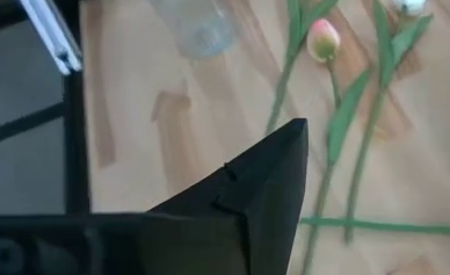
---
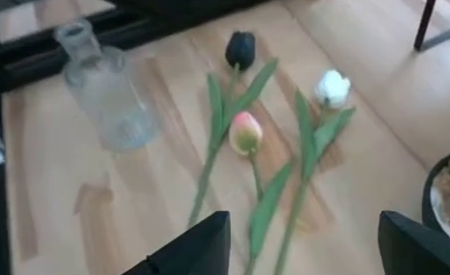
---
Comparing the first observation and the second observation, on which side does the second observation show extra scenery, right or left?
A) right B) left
A)
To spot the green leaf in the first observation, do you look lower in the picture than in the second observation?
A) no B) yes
A)
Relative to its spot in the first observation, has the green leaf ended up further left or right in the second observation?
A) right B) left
B)
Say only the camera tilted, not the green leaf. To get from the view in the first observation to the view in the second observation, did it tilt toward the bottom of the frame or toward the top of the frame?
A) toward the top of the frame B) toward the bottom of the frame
A)
